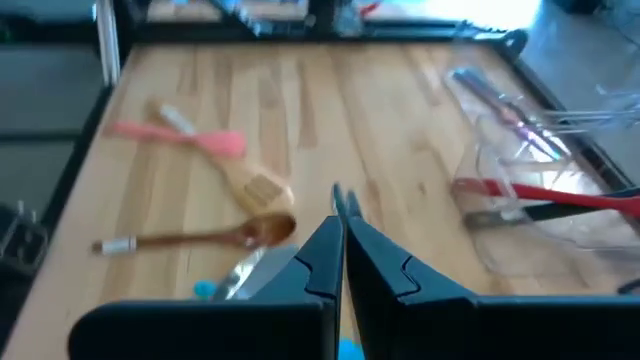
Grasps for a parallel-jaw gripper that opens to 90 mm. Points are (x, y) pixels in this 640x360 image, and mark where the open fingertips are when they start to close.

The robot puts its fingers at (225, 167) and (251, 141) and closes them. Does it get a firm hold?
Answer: No

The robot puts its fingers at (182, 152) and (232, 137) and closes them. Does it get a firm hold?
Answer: No

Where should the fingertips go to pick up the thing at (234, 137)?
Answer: [[204, 163], [221, 130]]

